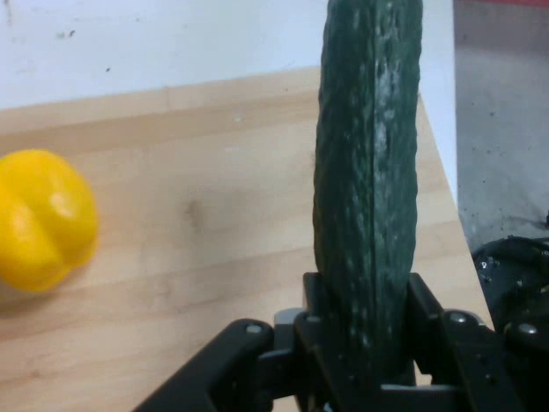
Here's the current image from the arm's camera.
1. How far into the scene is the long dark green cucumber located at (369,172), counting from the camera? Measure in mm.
~154 millimetres
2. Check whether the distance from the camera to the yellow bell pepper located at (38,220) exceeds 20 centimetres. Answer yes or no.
yes
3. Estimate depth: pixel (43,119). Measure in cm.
~39 centimetres
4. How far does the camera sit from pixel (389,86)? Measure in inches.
~6 inches
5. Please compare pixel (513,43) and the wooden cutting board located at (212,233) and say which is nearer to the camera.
the wooden cutting board located at (212,233)
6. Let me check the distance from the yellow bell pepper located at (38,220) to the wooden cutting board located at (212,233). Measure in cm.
~11 centimetres
